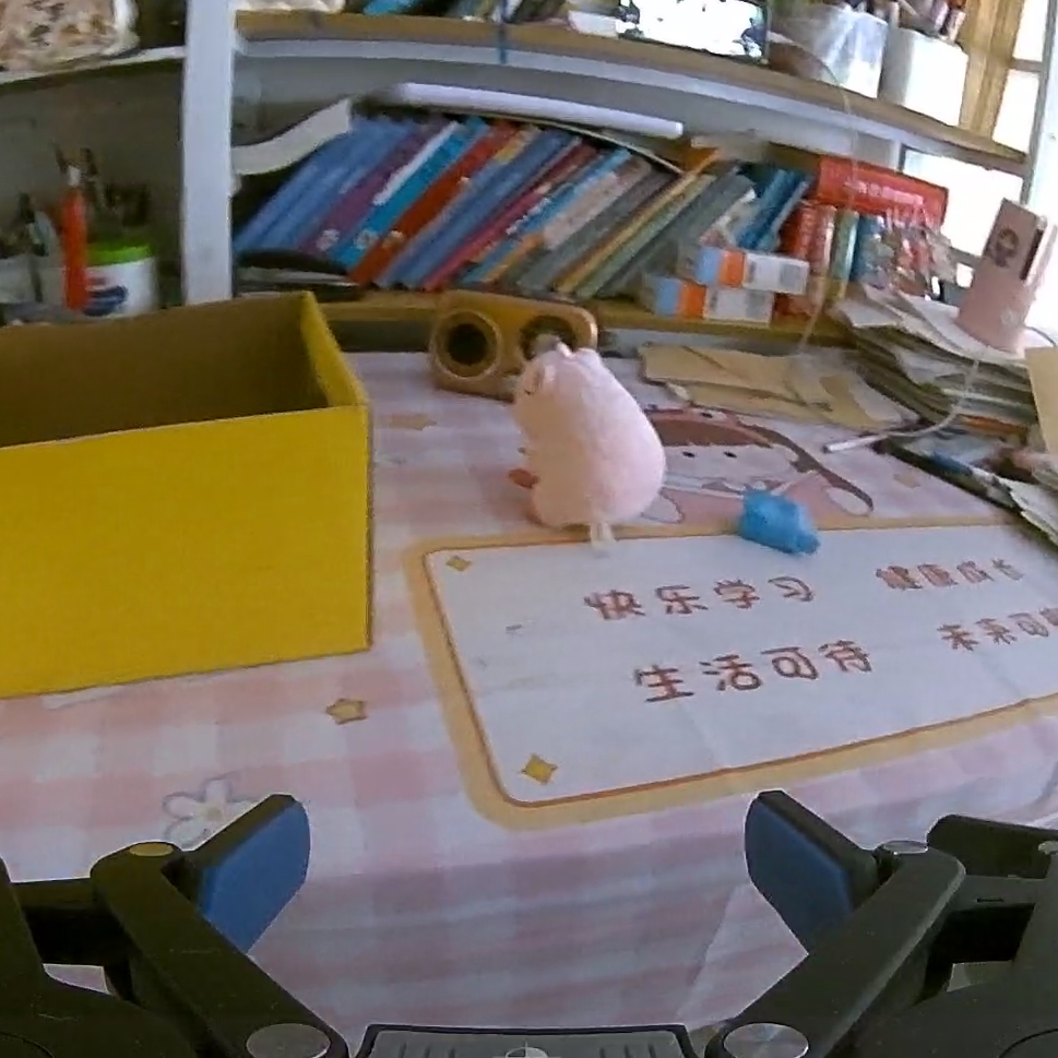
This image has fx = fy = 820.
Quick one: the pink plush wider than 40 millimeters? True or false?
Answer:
True.
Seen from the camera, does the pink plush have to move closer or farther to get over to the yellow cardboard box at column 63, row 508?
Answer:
Closer.
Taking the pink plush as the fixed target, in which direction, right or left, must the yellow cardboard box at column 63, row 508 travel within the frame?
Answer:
Right.
